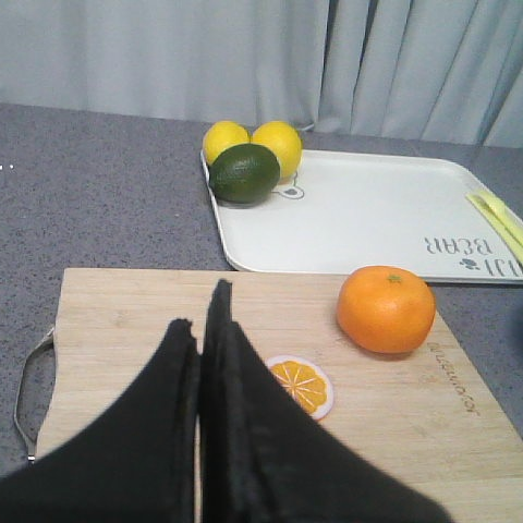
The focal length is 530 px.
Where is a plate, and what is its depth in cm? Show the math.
Position in the image: (353, 211)
Opposite edges: (213, 207), (486, 221)
Apparent size = √((486 − 213)² + (221 − 207)²) = 273 px
Physical size ≈ 33.4 cm
Distance = focal length × physical size / apparent size = 530 × 33.4 / 273 = 64.8 cm
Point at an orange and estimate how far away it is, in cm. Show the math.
Position in the image: (387, 307)
Opposite edges: (386, 266), (386, 352)
Apparent size = 352 − 266 = 86 px
Physical size ≈ 6.9 cm
Distance = focal length × physical size / apparent size = 530 × 6.9 / 86 = 42.5 cm
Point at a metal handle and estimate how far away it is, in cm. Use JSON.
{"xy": [46, 343], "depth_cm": 39.9}
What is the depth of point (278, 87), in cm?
77.3
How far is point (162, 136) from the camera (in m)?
0.73
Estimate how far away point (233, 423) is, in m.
0.08
